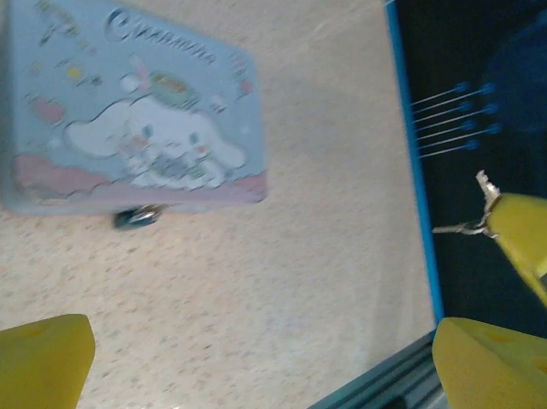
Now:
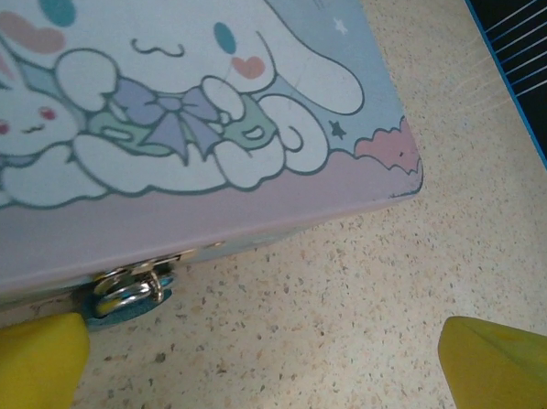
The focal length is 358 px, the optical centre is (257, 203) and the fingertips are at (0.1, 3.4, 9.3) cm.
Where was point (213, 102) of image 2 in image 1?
[186, 161]
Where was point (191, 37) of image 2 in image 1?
[183, 138]
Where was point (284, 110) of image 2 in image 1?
[210, 165]
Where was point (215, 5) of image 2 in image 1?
[194, 125]
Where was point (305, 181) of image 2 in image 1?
[210, 191]
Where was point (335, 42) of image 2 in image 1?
[241, 137]
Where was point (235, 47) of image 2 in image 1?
[197, 141]
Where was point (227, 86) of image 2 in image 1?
[192, 155]
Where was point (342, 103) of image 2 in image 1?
[235, 163]
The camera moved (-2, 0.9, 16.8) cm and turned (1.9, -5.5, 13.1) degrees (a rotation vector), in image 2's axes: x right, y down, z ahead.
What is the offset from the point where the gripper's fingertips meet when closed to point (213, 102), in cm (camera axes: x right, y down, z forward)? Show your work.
Match in image 1: (186, 161)
Lens distortion: small
With the camera's turn undone = (186, 161) rotated by (-1.9, 5.5, -13.1) degrees = (215, 186)
Disparity in y = 186 - 102 = 84 px
Pixels from centre = 186 - 203 = -17 px
Depth = (focal length * move down - pixels from centre * move ahead) / disparity = (358 * 0.9 - (-17) * 16.8) / 84 = (322.2 - (-285.6)) / 84 = 607.8 / 84 = 7.2 cm
Right of the camera = (x - centre x) * depth / focal length = (213 - 257) * 7.2 / 358 = -0.9 cm
Down from the camera = (y - centre y) * depth / focal length = (102 - 203) * 7.2 / 358 = -2.0 cm
From the fingertips = (right, down, depth) - fingertips = (-0.9, -2.0, 7.2) - (0.1, 3.4, 9.3) = (-1.0, -5.4, -2.1) cm
Between the fingers? no
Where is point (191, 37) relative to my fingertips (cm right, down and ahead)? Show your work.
Match in image 1: (183, 138)
Lens distortion: small
With the camera's turn undone = (183, 138) rotated by (-1.9, 5.5, -13.1) degrees = (207, 165)
Disparity in y = 165 - 37 = 128 px
Pixels from centre = 165 - 203 = -38 px
Depth = (focal length * move down - pixels from centre * move ahead) / disparity = (358 * 0.9 - (-38) * 16.8) / 128 = (322.2 - (-638.4)) / 128 = 960.6 / 128 = 7.5 cm
Right of the camera = (x - centre x) * depth / focal length = (191 - 257) * 7.5 / 358 = -1.4 cm
Down from the camera = (y - centre y) * depth / focal length = (37 - 203) * 7.5 / 358 = -3.5 cm
From the fingertips = (right, down, depth) - fingertips = (-1.4, -3.5, 7.5) - (0.1, 3.4, 9.3) = (-1.5, -6.9, -1.8) cm
Between the fingers? no
